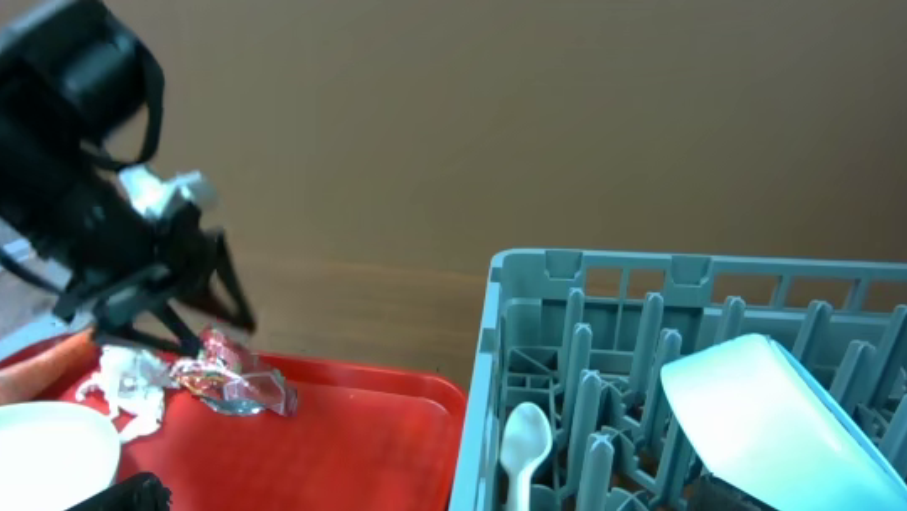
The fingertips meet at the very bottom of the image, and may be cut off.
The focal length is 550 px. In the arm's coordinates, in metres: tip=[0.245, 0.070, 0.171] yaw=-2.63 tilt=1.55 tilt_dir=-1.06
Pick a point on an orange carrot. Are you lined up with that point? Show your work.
Orange carrot: at (20, 379)
Going straight down, the gripper lands: below the picture
Error right in the picture ≈ -0.319 m
Error up in the picture ≈ 0.276 m
Picture right, in the arm's axes = (cos(yaw), sin(yaw)) = (cos(-2.63), sin(-2.63)) = (-0.872, -0.490)
Picture up, in the arm's axes = (-sin(yaw), cos(yaw)) = (0.490, -0.872)
Move = error right × picture right + error up × picture up = -0.319 × (-0.872, -0.490) + 0.276 × (0.490, -0.872) = (0.413, -0.084) m
Goal = tip + move = (0.245, 0.070) + (0.413, -0.084) = (0.658, -0.014) m
Distance to move = √(0.413² + (-0.084)²) = 0.421 m
Lined up (within 0.02 m)? 0.421 ≥ 0.02, so no
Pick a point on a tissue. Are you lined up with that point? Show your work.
Tissue: at (130, 379)
Going straight down, the gripper lands: below the picture
Error right in the picture ≈ -0.237 m
Error up in the picture ≈ 0.282 m
Picture right, in the arm's axes = (cos(yaw), sin(yaw)) = (cos(-2.63), sin(-2.63)) = (-0.872, -0.490)
Picture up, in the arm's axes = (-sin(yaw), cos(yaw)) = (0.490, -0.872)
Move = error right × picture right + error up × picture up = -0.237 × (-0.872, -0.490) + 0.282 × (0.490, -0.872) = (0.345, -0.130) m
Goal = tip + move = (0.245, 0.070) + (0.345, -0.130) = (0.590, -0.060) m
Distance to move = √(0.345² + (-0.130)²) = 0.369 m
Lined up (within 0.02 m)? 0.369 ≥ 0.02, so no
